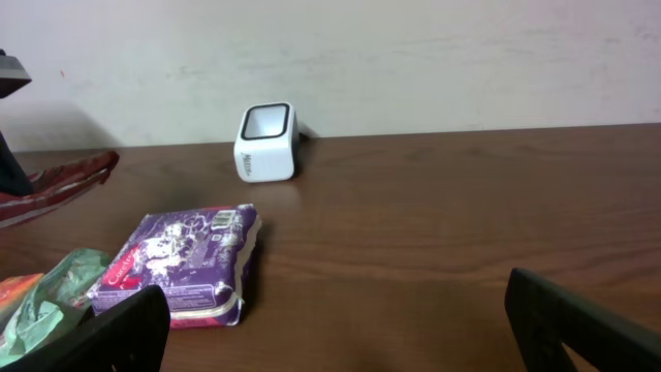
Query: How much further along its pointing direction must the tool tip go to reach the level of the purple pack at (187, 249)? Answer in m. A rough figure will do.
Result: I'd say 0.18 m.
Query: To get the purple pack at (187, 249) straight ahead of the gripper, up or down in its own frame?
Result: Go down.
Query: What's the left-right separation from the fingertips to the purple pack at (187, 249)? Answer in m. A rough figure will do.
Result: 0.13 m to the left, approximately.
